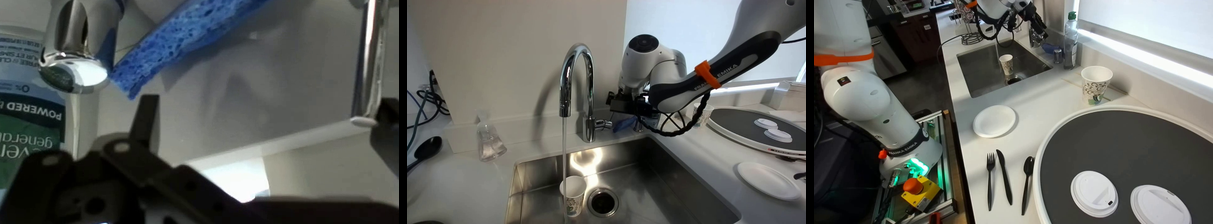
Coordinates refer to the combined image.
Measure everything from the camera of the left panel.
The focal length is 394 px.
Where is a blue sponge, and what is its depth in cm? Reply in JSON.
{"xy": [209, 12], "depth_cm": 18.5}
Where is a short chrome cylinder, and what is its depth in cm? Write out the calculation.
Position in the image: (85, 28)
Edge pixels: (47, 26), (117, 40)
Size in the image = sqrt((117 - 47)**2 + (40 - 26)**2) = 71 px
Real size ~ 4.0 cm
Depth = focal length * real size / size in the image = 394 * 4.0 / 71 = 22.2 cm
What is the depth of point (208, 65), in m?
0.260
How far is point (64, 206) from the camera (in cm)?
10.3
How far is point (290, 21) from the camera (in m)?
0.250
